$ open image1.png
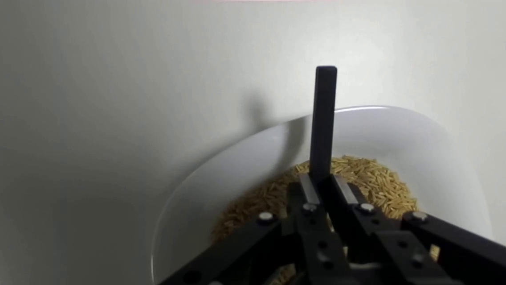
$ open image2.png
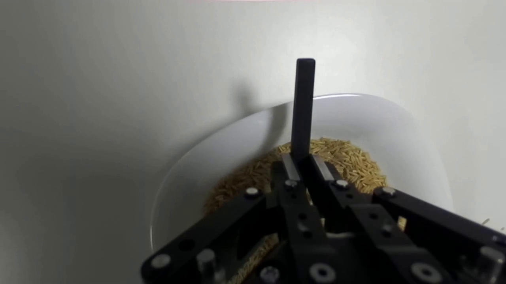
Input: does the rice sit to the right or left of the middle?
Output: right
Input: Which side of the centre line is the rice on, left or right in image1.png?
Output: right
